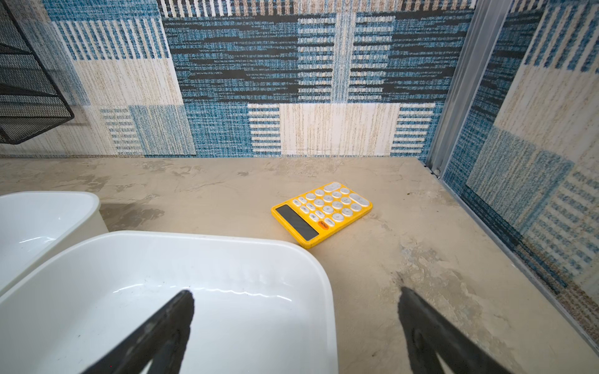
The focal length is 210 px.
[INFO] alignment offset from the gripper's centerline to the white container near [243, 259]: Left: 4.8 centimeters, then down: 6.3 centimeters.
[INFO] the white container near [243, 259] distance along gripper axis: 8.8 centimeters.
